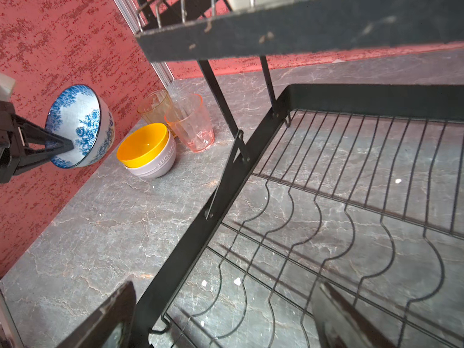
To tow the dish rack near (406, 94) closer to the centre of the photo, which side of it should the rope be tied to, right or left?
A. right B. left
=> B
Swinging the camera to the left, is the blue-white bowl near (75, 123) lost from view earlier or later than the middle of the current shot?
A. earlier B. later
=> B
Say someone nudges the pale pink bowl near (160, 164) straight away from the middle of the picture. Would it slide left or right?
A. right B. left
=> B
